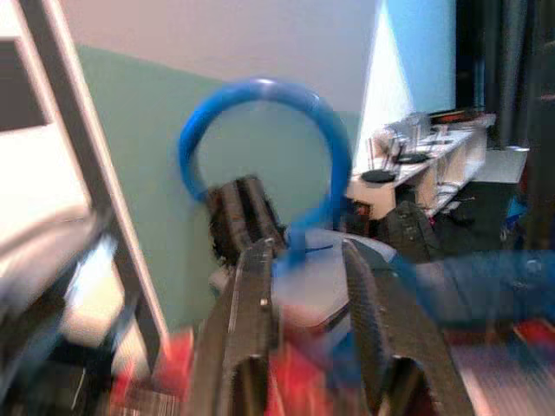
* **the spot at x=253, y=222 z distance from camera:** 52 inches
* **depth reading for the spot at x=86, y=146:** 40 inches
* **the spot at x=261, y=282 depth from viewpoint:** 3 inches
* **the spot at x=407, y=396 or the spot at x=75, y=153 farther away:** The spot at x=75, y=153
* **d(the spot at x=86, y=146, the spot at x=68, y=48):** 11 inches
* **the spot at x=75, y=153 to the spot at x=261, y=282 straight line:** 43 inches
